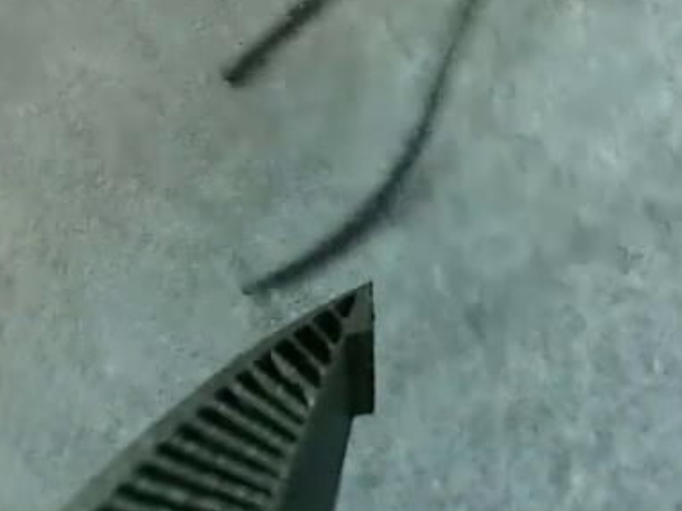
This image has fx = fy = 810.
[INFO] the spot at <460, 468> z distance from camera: 189 mm
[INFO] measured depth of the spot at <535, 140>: 203 mm
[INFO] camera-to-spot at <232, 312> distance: 229 mm
